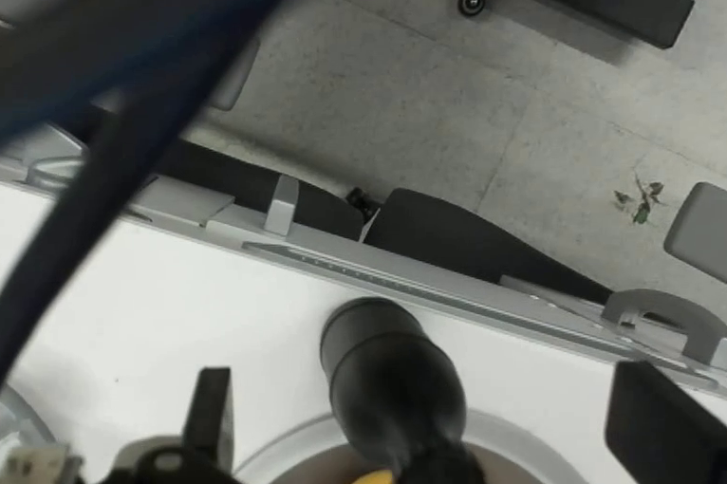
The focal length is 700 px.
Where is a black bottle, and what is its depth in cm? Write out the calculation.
Pixel: (391, 373)
Opposite edges: (349, 442), (460, 387)
Apparent size = sqrt((460 - 349)^2 + (442 - 387)^2) = 124 px
Actual size: about 2.9 cm
Depth = focal length * actual size / apparent size = 700 * 2.9 / 124 = 16.4 cm
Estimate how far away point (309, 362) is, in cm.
23.3
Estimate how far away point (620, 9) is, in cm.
94.7
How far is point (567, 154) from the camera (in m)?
1.09
